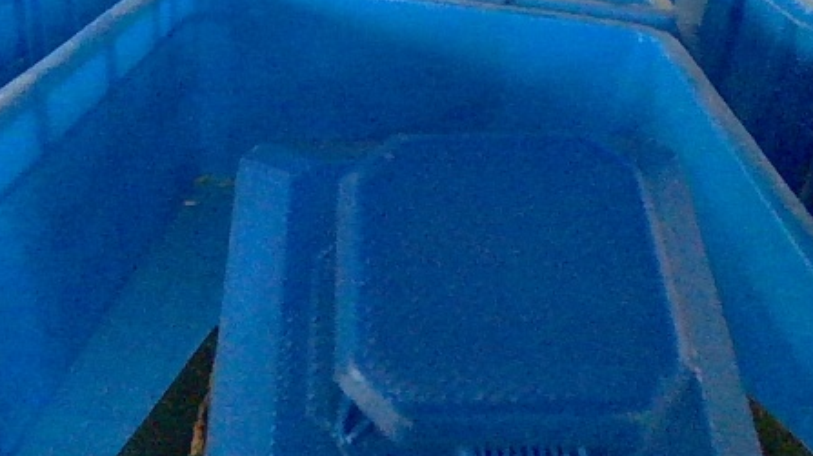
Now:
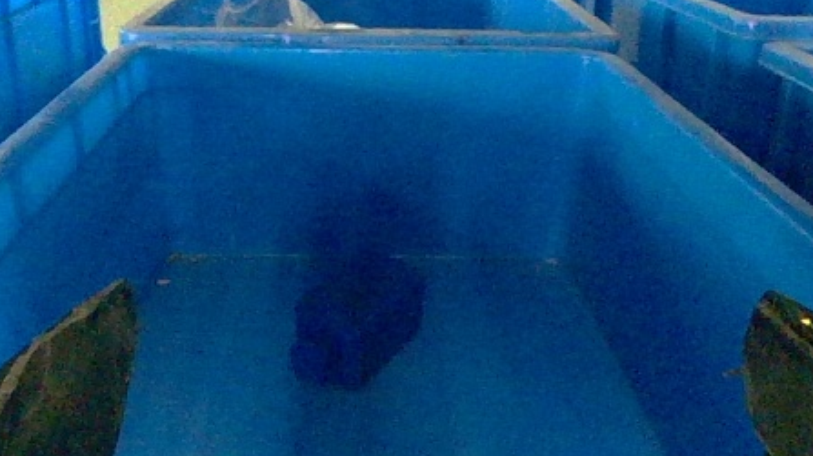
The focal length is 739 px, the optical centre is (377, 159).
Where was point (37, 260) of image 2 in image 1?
[57, 186]
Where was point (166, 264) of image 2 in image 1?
[193, 186]
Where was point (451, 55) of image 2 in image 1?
[499, 15]
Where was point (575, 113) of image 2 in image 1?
[619, 90]
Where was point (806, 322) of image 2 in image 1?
on the gripper
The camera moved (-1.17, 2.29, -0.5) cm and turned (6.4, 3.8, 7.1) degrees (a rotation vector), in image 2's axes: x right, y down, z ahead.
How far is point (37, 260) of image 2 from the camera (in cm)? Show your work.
In image 1: (57, 186)
Lens distortion: small
With the camera's turn undone = (57, 186) rotated by (-6.4, -3.8, -7.1) degrees = (4, 316)
Parallax in y = 316 - 260 = 56 px
Pixels from centre = 316 - 159 = 157 px
Depth = (focal length * move down - pixels from centre * move ahead) / parallax = (739 * 2.29 - 157 * (-0.5)) / 56 = (1692.31 - (-78.5)) / 56 = 1770.81 / 56 = 31.6 cm
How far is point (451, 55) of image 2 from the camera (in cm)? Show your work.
In image 1: (499, 15)
Lens distortion: small
With the camera's turn undone = (499, 15) rotated by (-6.4, -3.8, -7.1) degrees = (434, 89)
Parallax in y = 89 - 55 = 34 px
Pixels from centre = 89 - 159 = -70 px
Depth = (focal length * move down - pixels from centre * move ahead) / parallax = (739 * 2.29 - (-70) * (-0.5)) / 34 = (1692.31 - 35) / 34 = 1657.31 / 34 = 48.7 cm
